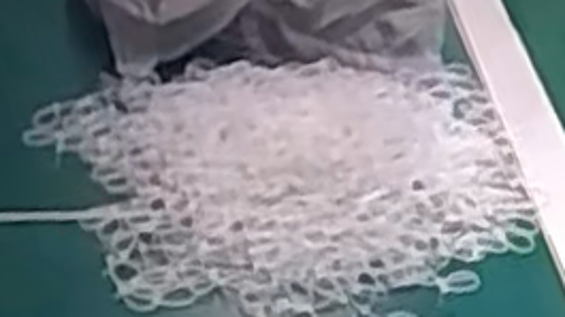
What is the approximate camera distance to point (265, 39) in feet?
3.19

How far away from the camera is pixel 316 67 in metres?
0.96

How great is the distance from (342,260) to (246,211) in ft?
0.22

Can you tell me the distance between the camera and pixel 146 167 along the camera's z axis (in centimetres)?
84.6

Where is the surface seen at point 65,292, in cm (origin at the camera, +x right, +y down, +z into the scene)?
(-11.9, 7.4, 77.0)

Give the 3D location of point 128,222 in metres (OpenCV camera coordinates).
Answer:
(-0.089, 0.037, 0.812)

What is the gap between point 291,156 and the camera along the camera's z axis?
0.86 metres

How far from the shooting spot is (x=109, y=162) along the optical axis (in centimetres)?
85.2

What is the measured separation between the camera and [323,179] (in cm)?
85.0

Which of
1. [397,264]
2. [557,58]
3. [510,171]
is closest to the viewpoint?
[397,264]

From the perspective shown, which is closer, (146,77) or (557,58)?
(146,77)

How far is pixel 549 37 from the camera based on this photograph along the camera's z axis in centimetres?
134.8

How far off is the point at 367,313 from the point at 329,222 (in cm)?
7.0

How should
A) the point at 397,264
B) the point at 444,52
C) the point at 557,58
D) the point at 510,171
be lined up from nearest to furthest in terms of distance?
1. the point at 397,264
2. the point at 510,171
3. the point at 444,52
4. the point at 557,58

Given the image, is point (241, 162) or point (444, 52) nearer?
point (241, 162)

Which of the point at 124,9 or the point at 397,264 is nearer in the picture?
the point at 397,264

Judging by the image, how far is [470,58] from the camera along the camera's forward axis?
998mm

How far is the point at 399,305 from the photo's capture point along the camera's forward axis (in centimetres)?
77.6

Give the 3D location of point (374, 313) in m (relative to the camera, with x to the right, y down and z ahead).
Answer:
(0.050, 0.085, 0.770)

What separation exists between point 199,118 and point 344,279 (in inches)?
6.56

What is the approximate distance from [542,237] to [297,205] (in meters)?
0.15

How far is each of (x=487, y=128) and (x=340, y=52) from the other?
0.12 metres

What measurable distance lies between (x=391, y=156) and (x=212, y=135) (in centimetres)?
11.2
